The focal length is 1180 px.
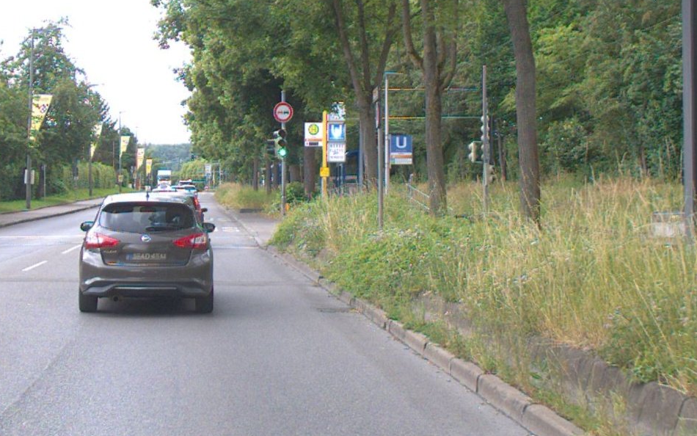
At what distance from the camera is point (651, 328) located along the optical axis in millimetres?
8151

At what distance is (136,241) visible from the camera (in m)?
14.5

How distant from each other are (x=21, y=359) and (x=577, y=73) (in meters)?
60.3

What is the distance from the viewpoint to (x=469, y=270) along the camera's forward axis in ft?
43.8

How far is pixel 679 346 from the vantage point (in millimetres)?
7202

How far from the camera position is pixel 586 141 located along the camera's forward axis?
203 ft

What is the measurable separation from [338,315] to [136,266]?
275 cm

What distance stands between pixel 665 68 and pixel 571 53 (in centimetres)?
1675

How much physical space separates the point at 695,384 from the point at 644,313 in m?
1.17

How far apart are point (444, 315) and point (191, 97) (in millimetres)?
58050

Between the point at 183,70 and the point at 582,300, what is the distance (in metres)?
59.3

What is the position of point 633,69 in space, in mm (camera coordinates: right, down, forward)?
(11691, -5860, 50344)

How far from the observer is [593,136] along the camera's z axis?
61.7 metres

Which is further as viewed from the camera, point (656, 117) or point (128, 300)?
point (656, 117)

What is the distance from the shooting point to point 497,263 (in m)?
11.3

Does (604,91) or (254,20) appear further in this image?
(604,91)

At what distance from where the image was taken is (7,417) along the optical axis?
801 centimetres

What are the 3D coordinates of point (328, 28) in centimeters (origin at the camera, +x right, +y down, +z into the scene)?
(-54, -484, 3179)

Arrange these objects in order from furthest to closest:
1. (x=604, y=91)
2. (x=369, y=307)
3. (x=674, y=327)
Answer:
(x=604, y=91), (x=369, y=307), (x=674, y=327)

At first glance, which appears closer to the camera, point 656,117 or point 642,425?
point 642,425

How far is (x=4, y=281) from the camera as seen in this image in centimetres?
2020

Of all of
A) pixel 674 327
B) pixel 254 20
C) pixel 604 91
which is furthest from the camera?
pixel 604 91

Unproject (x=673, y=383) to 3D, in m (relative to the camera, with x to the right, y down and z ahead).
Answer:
(1.86, 0.91, 7.10)
